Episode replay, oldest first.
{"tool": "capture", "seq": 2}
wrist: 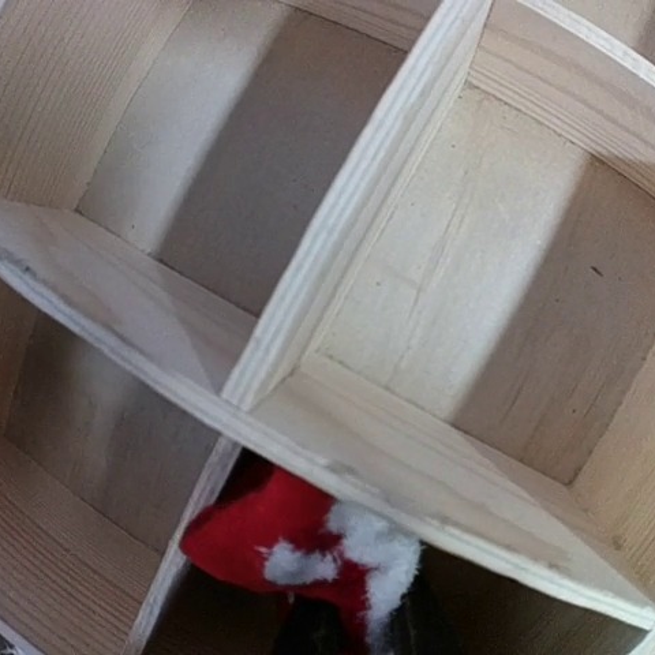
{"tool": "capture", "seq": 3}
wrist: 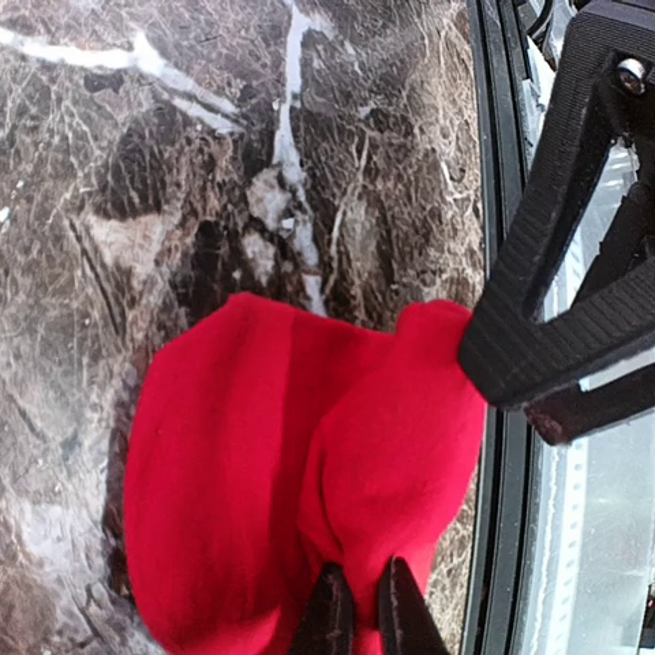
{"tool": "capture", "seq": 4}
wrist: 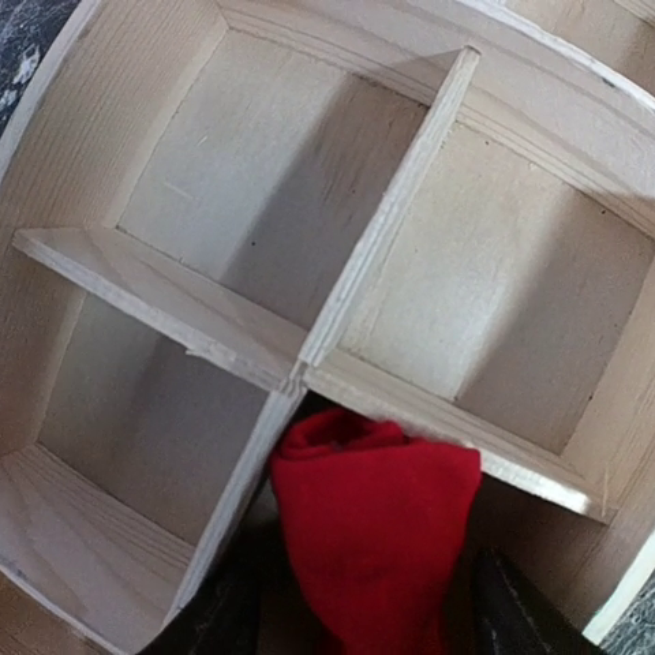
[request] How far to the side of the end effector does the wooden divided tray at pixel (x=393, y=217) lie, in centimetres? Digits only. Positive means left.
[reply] -0.5
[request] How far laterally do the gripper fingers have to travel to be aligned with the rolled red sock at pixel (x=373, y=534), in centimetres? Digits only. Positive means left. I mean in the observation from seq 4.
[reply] -0.1
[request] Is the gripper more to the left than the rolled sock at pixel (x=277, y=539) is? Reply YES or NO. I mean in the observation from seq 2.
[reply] NO
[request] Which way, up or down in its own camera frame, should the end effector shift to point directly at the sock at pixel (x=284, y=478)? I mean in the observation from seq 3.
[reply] up
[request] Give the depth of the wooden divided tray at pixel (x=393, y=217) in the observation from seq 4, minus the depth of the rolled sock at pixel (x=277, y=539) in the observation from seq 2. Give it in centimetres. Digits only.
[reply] 2.6
